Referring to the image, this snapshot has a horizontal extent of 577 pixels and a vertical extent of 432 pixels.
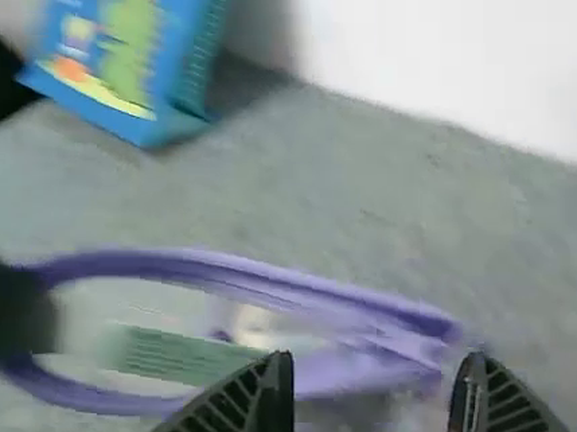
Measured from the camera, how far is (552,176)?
1.432ft

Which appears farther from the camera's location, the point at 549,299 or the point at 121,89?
the point at 121,89

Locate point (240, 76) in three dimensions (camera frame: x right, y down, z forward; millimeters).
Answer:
(-48, -140, 625)

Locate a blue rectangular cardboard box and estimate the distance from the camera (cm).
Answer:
(139, 28), 54.1 cm

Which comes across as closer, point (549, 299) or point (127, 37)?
point (549, 299)

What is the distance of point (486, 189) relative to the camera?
43.9 centimetres

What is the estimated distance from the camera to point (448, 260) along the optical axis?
0.394 m

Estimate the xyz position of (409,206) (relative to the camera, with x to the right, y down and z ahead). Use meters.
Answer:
(0.089, -0.007, 0.439)

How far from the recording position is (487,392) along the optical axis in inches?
4.24

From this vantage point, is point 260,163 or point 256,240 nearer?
point 256,240

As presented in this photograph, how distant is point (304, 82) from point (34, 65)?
0.262m

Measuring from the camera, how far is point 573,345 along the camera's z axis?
12.98 inches

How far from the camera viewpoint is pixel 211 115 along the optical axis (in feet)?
1.881

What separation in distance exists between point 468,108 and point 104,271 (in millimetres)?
378

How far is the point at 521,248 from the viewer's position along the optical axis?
1.280ft

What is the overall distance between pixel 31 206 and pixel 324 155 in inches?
9.40

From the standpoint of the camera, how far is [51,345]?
0.630 feet

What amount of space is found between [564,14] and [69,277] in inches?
14.03
